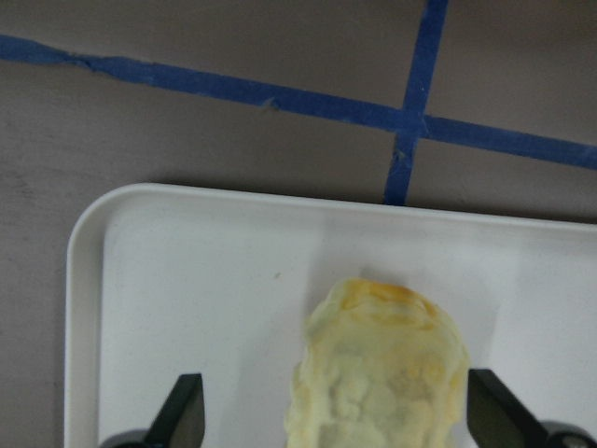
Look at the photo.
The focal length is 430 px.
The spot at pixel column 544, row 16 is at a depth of 18 centimeters.
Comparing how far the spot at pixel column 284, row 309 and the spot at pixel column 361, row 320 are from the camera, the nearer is the spot at pixel column 361, row 320.
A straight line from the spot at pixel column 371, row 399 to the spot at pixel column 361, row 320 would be 3 centimeters long.
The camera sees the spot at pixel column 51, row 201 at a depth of 19 centimeters.
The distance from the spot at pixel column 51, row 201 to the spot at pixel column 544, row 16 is 23 centimeters.
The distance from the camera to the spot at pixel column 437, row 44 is 18 centimeters.
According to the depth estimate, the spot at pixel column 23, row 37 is 18 centimeters from the camera.
